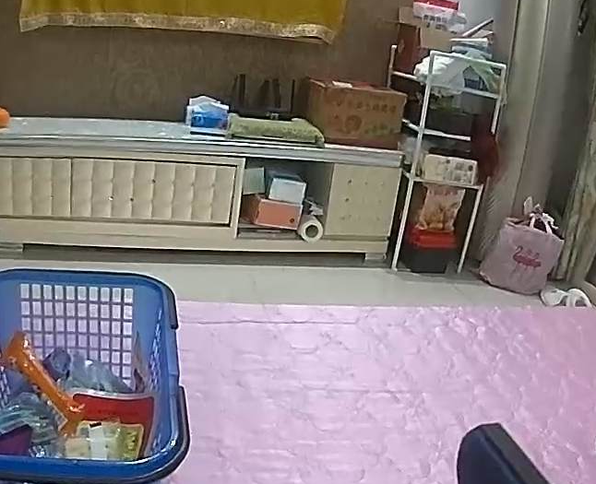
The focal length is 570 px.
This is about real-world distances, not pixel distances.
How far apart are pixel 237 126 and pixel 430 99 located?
2.066ft

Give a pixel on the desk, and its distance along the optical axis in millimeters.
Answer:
(391, 470), 470 millimeters

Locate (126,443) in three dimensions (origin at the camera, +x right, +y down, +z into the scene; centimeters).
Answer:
(-12.2, 14.8, 38.6)

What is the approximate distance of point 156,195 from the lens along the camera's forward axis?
1696mm

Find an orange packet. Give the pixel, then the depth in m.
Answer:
(36,378), 0.412 m

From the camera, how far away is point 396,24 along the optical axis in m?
1.975

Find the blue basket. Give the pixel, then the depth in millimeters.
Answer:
(59, 424), 385 millimeters

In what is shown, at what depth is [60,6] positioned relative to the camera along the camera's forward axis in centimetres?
160.6

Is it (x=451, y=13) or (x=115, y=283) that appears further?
(x=451, y=13)

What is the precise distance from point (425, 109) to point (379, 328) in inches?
48.10

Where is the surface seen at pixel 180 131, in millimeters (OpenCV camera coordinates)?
(-361, -347, 1730)

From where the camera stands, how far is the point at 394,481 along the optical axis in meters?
0.456

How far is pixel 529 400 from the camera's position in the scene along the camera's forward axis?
23.60 inches

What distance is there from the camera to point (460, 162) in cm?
182.2

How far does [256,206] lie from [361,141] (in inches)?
16.02

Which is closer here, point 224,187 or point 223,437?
point 223,437

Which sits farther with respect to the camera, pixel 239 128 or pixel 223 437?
pixel 239 128

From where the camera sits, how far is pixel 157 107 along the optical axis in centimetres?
188.3

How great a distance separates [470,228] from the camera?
195.2 cm

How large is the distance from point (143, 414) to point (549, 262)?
1775mm
